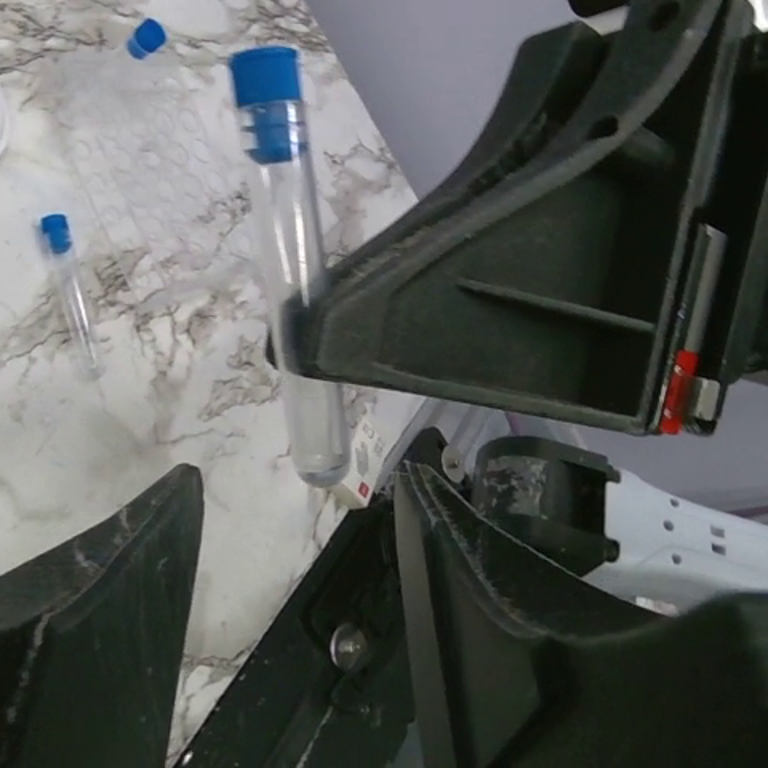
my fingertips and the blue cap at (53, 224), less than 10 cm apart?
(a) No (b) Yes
a
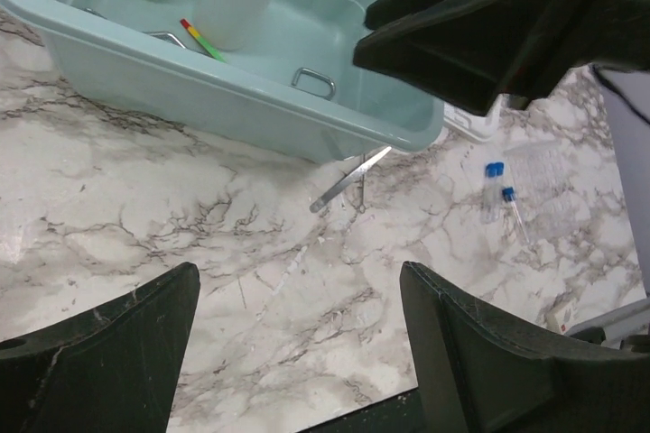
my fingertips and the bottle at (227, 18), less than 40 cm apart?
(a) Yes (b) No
a
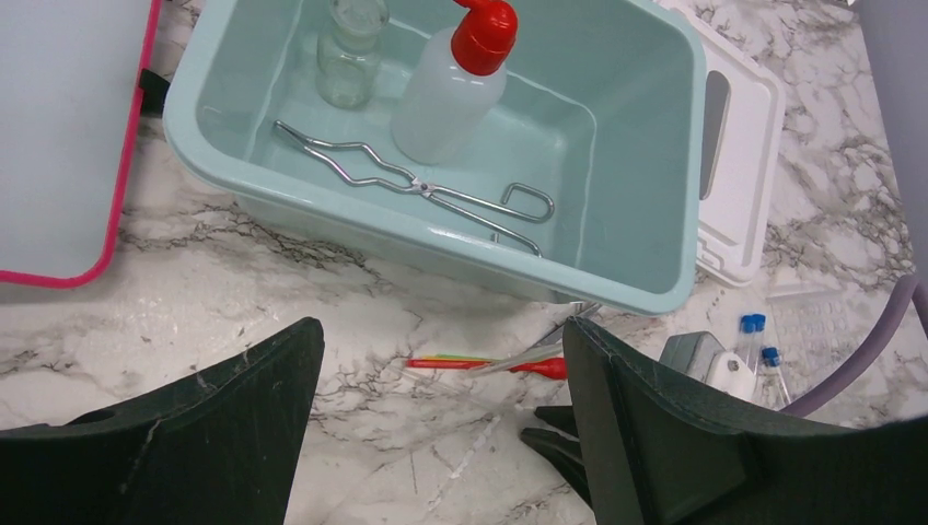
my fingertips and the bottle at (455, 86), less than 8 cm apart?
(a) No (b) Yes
a
